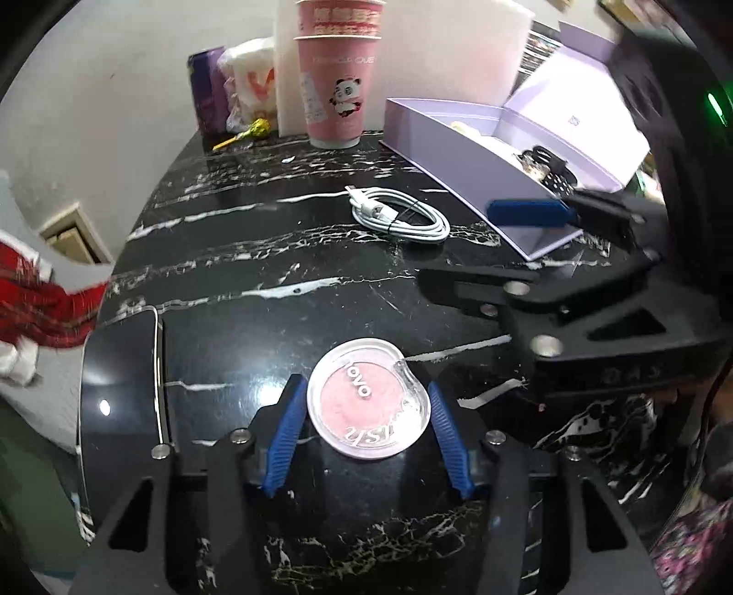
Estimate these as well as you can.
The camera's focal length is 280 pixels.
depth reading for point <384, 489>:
103 millimetres.
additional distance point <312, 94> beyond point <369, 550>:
132 millimetres.
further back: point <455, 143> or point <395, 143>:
Point <395, 143>.
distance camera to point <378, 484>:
104 millimetres.
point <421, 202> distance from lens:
203 millimetres.
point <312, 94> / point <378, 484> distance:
318 millimetres.
